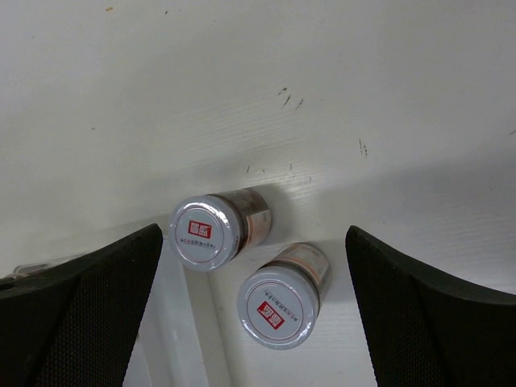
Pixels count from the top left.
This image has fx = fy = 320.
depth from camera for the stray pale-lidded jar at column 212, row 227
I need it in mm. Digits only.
247
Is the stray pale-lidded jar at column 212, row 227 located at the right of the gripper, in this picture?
No.
